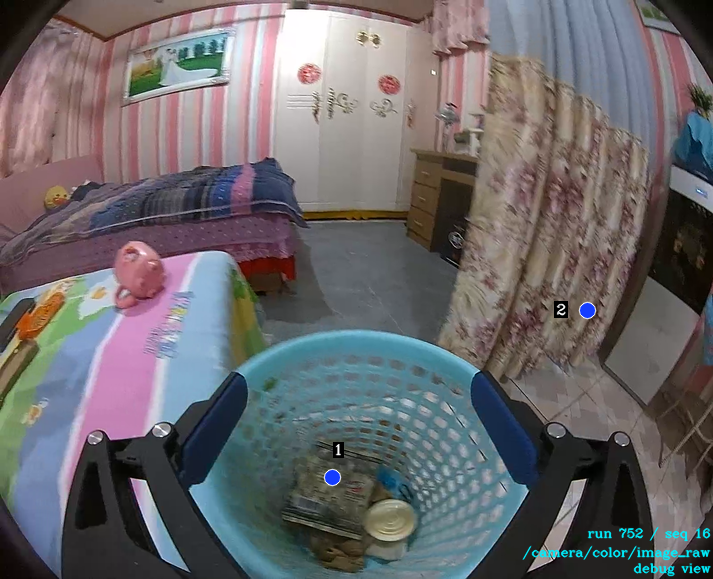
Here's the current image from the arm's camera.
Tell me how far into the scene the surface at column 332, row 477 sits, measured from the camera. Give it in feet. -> 1.0
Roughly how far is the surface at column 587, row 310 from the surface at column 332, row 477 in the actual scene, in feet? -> 3.2
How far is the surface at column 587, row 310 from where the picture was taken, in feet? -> 2.4
